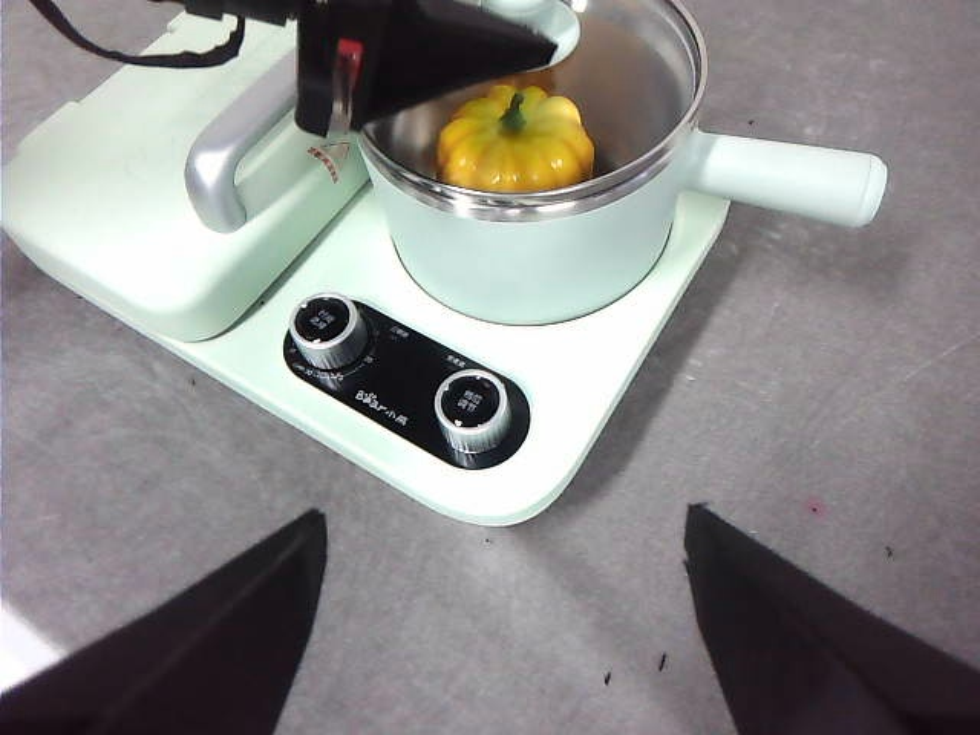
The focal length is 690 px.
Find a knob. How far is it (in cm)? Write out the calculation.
Position in the image: (470, 397)
Opposite edges: (472, 369), (472, 452)
Size in the image = 452 - 369 = 83 px
Real size: about 3.7 cm
Distance from the camera = focal length * real size / size in the image = 690 * 3.7 / 83 = 30.8 cm
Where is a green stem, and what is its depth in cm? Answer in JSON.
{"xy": [512, 121], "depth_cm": 34.2}
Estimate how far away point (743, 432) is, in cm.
36.9
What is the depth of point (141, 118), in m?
0.39
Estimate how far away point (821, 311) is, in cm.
40.2
